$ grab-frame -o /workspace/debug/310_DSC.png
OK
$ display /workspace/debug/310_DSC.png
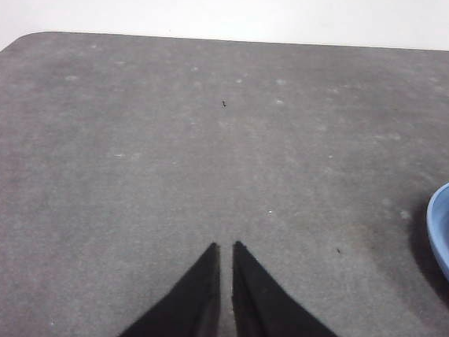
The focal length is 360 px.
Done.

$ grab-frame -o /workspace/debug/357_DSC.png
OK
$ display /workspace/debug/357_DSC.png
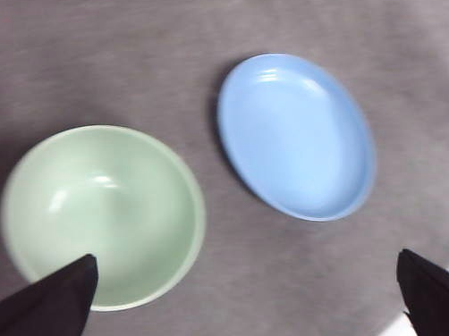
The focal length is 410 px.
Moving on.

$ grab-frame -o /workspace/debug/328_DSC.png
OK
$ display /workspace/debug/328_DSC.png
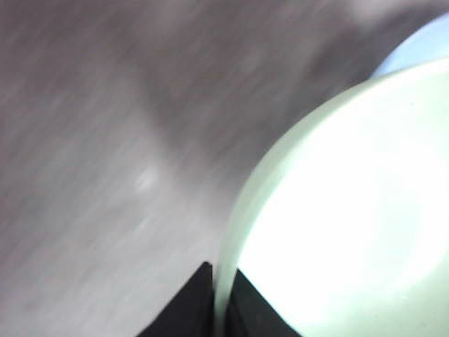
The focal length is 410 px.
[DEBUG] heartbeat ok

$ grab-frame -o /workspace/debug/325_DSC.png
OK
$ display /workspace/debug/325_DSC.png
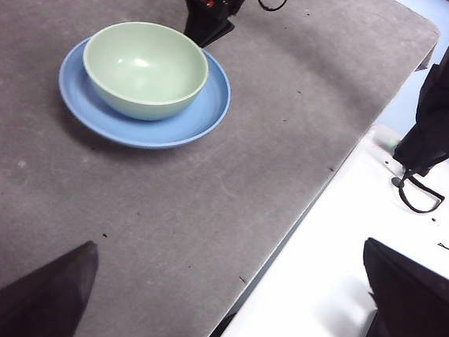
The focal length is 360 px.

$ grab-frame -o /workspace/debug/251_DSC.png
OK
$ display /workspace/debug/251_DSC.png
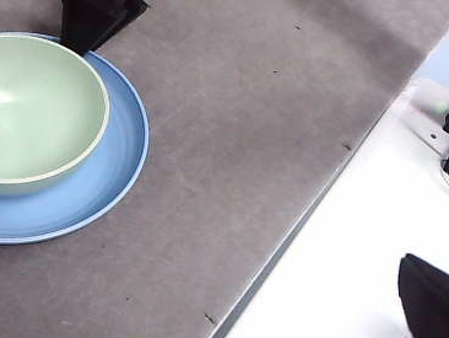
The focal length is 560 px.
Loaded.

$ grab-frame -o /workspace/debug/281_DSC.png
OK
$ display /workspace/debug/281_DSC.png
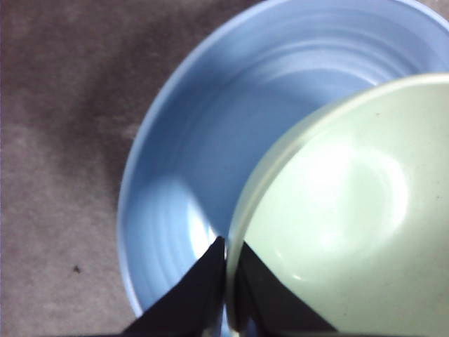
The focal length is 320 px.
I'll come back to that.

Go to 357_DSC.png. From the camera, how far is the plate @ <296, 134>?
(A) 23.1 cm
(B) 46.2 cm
(B)
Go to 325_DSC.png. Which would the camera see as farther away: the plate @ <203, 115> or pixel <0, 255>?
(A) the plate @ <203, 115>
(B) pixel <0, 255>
(A)
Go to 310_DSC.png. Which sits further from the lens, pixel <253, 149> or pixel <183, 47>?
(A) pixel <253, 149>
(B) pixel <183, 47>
(B)
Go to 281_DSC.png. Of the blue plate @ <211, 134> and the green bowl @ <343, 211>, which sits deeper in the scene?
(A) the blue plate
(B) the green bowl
(B)
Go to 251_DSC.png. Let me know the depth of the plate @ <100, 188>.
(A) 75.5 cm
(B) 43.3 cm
(B)
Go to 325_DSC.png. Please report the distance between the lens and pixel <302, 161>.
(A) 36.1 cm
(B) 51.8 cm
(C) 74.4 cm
(B)
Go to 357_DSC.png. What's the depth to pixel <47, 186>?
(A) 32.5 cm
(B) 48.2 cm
(A)
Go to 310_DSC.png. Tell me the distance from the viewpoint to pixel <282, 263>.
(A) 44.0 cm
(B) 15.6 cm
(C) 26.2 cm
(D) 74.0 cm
(C)
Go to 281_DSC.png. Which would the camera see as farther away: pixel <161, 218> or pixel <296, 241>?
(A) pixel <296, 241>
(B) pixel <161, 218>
(A)
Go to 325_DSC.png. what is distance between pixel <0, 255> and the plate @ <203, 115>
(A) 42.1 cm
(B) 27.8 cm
(B)
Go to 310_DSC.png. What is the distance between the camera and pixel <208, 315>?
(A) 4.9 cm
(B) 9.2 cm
(B)
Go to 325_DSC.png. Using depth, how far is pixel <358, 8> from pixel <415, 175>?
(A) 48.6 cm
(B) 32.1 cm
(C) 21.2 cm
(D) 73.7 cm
(A)
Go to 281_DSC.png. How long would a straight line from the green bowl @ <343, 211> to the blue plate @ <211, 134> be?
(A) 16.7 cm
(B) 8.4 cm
(B)
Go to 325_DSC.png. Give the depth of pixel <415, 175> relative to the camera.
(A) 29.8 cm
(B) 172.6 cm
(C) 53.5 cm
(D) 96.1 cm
(C)
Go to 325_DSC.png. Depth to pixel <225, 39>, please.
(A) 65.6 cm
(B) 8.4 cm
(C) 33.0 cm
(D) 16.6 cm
(A)
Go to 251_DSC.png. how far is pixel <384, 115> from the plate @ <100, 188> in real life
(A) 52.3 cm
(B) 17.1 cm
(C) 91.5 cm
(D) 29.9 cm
(D)
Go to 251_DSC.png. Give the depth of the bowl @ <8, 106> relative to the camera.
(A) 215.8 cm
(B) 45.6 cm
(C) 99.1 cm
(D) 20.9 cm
(B)
